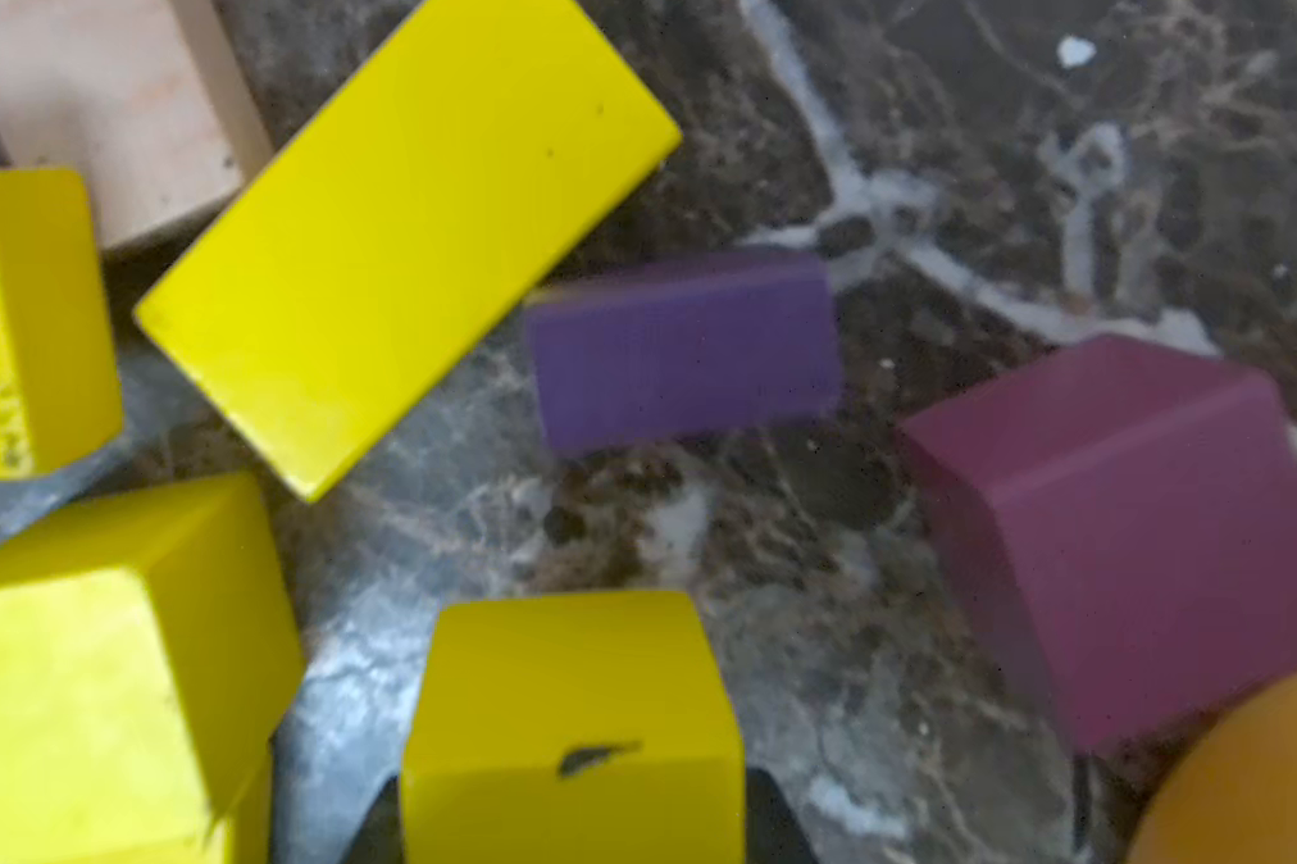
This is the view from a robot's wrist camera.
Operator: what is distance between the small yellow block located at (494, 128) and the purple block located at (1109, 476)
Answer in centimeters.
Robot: The distance of the small yellow block located at (494, 128) from the purple block located at (1109, 476) is about 7 cm.
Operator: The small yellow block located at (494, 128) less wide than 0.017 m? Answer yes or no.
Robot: No.
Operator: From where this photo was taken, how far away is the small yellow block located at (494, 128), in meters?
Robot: The distance between the lens and the small yellow block located at (494, 128) is 0.10 m.
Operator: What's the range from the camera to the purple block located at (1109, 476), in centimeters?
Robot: Seen from the camera, the purple block located at (1109, 476) lies at a depth of 9 cm.
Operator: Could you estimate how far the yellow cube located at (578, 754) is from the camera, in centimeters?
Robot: Relative to the camera, the yellow cube located at (578, 754) sits at a depth of 7 cm.
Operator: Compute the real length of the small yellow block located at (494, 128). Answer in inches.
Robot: Lengthwise, the small yellow block located at (494, 128) comes in at around 2 in.
